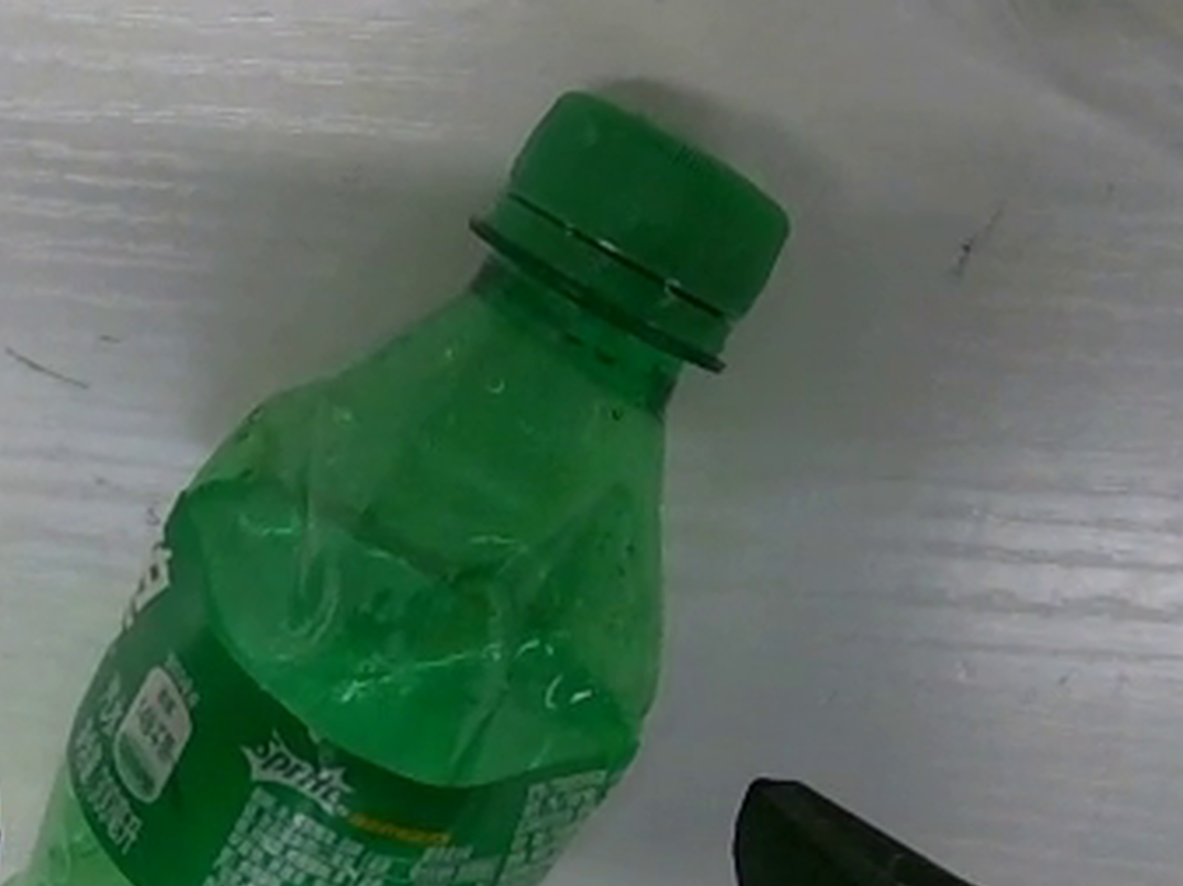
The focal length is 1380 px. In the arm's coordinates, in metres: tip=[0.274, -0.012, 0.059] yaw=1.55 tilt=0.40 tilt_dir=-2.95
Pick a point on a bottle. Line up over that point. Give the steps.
Bottle: pixel (369, 691)
Going straight down, the gripper lands at: (357, 796)
Error right in the picture ≈ 0.002 m
Error up in the picture ≈ 0.015 m
Picture right, in the arm's axes = (cos(yaw), sin(yaw)) = (cos(1.55), sin(1.55)) = (0.021, 1.000)
Picture up, in the arm's axes = (-sin(yaw), cos(yaw)) = (-1.000, 0.021)
Move = error right × picture right + error up × picture up = 0.002 × (0.021, 1.000) + 0.015 × (-1.000, 0.021) = (-0.015, 0.002) m
Target = tip + move = (0.274, -0.012) + (-0.015, 0.002) = (0.259, -0.010) m
Length of the move = √((-0.015)² + 0.002²) = 0.015 m
Lined up already (within 0.02 m)? 0.015 < 0.02, so yes
